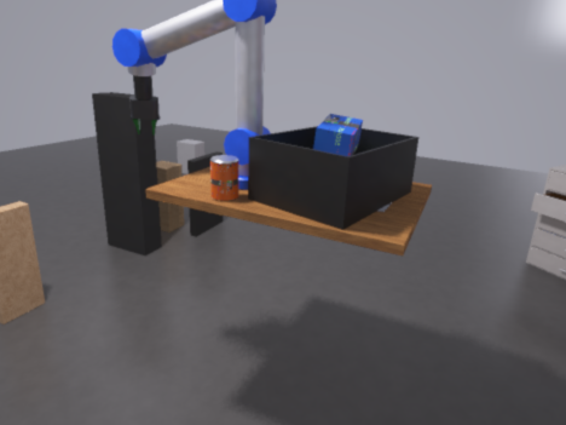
nearer item, the box @ 338,135 vs the spot at pixel 136,374	the box @ 338,135
distance camera to the can @ 224,178	103.0 cm
camera distance the spot at pixel 260,277 minus the spot at pixel 370,208	120.8 cm
farther object (the spot at pixel 325,254 | the spot at pixel 243,171)	the spot at pixel 325,254
point-to-point distance the can @ 224,178–the box @ 338,135	31.9 cm
